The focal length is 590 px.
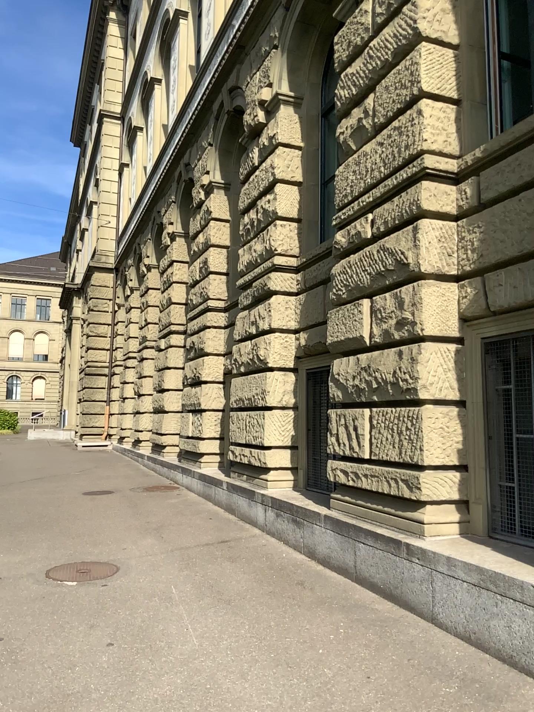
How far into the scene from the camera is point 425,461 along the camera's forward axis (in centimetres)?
473

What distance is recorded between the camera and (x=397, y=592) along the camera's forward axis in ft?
14.5

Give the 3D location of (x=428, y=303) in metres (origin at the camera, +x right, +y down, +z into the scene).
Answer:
(1.33, -0.37, 4.87)

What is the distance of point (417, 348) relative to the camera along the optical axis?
4855mm

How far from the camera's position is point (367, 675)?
11.5ft

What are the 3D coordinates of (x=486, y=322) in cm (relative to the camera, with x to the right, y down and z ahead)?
(170, -20, 458)

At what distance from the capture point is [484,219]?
179 inches

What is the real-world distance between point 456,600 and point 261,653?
1322 mm

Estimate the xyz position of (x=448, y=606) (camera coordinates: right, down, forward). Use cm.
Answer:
(121, 172, 397)

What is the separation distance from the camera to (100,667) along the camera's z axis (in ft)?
11.2

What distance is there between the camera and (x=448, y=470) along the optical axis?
15.3ft

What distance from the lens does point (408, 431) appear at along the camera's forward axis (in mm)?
4812

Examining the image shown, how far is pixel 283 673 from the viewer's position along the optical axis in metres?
3.43

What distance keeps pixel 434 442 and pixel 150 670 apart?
263cm
